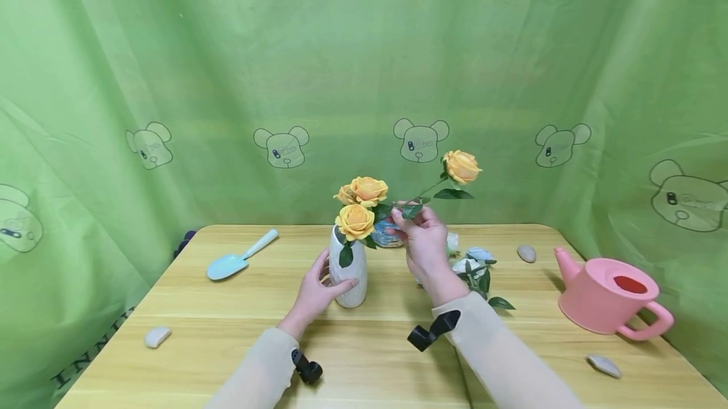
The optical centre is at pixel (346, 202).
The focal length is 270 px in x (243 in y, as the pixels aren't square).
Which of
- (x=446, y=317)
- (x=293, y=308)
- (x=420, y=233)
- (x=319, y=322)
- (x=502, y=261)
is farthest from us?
(x=502, y=261)

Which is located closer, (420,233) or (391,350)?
(420,233)

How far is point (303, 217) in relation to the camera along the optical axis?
31.84 inches

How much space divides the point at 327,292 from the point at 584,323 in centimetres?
48.3

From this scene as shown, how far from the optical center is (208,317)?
0.548 metres

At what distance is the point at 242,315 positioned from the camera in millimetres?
555

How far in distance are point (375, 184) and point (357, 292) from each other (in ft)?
0.812

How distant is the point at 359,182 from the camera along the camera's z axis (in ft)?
1.375

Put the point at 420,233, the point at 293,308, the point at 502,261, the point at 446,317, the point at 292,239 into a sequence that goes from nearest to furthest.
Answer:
the point at 446,317
the point at 420,233
the point at 293,308
the point at 502,261
the point at 292,239

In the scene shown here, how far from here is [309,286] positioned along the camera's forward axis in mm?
478

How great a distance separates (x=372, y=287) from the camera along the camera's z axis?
23.87 inches

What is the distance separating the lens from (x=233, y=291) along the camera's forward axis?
0.607 metres

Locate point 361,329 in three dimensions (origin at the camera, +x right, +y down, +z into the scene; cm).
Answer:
(2.8, 26.6, 52.0)

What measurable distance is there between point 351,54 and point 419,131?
0.226 m

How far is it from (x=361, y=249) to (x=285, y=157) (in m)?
0.330

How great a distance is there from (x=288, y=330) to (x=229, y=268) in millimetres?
283

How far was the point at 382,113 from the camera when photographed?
605mm

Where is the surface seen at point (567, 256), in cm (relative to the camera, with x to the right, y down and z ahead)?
(43.9, 11.8, 54.7)

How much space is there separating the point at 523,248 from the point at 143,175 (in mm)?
913

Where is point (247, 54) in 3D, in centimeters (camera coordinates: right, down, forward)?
(-18.5, -30.7, 51.2)

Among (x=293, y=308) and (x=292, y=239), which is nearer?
(x=293, y=308)

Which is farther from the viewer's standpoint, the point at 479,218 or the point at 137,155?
the point at 479,218

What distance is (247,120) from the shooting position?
600mm
